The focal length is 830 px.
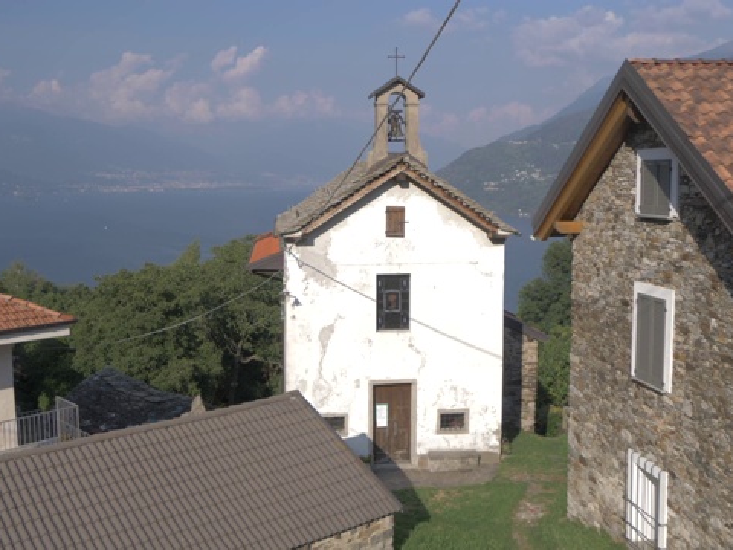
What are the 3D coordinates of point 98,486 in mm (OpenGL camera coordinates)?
(-3272, -2584, -9964)

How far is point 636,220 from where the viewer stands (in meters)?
11.3

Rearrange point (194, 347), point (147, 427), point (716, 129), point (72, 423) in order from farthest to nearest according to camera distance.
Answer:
point (194, 347)
point (72, 423)
point (147, 427)
point (716, 129)

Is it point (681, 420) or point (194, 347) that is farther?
point (194, 347)

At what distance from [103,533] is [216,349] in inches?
981

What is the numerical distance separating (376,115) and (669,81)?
12.0 m

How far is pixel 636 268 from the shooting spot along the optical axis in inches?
447

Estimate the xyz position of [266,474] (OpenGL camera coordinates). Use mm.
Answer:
(-1344, -2675, -11069)

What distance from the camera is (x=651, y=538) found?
36.4 ft

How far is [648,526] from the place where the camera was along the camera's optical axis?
1119 centimetres

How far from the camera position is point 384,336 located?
18.5m

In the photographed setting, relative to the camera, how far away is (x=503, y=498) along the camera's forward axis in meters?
16.0

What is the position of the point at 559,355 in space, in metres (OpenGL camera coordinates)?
(8.00, -3.33, -34.89)

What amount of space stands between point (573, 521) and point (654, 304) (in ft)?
14.4

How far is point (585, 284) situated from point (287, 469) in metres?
5.31

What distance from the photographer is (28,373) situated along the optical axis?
27656 millimetres

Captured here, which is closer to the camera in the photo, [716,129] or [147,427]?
[716,129]

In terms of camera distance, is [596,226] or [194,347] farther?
[194,347]

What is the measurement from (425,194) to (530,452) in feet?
21.9

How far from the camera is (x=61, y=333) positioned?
1450 cm

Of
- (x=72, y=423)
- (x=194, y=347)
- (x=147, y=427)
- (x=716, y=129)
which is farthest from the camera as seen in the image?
(x=194, y=347)

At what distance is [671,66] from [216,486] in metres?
7.76

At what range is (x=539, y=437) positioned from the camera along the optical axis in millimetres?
21661
